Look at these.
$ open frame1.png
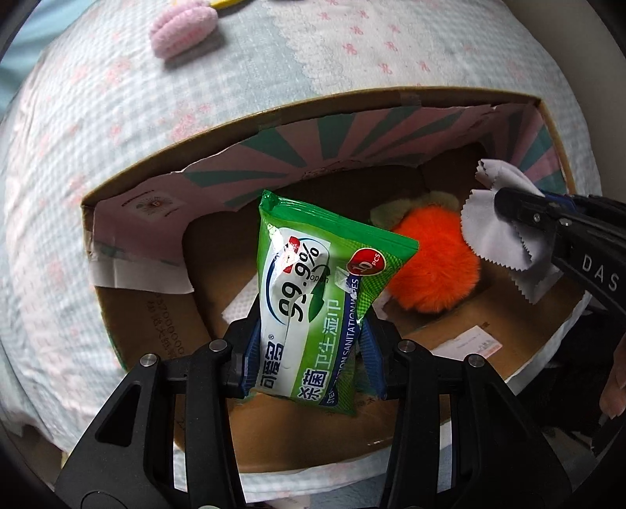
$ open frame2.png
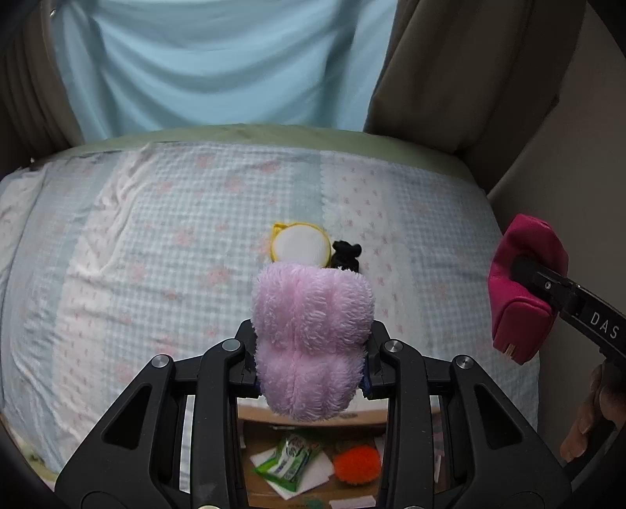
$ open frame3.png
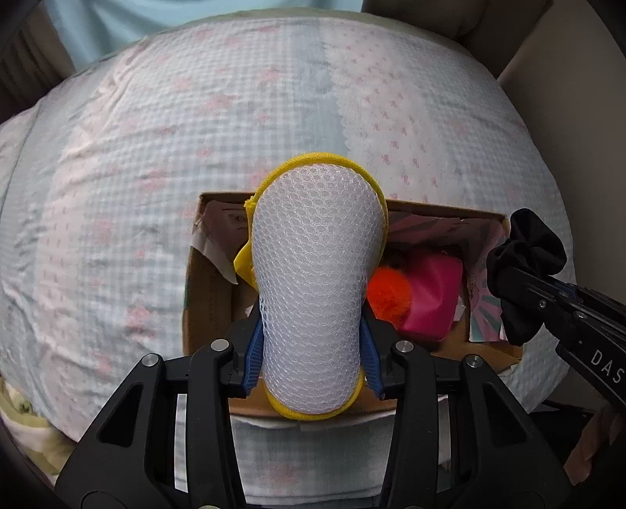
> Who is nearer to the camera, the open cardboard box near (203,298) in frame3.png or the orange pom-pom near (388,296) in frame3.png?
The open cardboard box
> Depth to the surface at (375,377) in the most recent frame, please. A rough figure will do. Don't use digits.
Seven centimetres
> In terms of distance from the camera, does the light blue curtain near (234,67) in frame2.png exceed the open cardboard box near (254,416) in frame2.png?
Yes
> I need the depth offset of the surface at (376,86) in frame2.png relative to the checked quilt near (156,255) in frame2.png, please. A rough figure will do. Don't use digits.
Twenty centimetres
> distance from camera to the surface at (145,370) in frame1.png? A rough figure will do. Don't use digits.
Six centimetres
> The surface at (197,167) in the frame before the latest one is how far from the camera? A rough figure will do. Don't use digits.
Forty-nine centimetres
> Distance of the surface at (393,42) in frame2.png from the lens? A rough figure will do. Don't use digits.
Forty-five centimetres
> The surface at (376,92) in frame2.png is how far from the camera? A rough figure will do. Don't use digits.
Fifty-nine centimetres
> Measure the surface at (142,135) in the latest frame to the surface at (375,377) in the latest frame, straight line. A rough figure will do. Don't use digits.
Forty-three centimetres
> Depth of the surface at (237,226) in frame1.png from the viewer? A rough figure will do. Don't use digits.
Seventeen centimetres
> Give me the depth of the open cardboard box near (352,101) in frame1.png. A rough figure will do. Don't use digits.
Nine centimetres
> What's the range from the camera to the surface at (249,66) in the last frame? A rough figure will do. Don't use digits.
Thirty-four centimetres
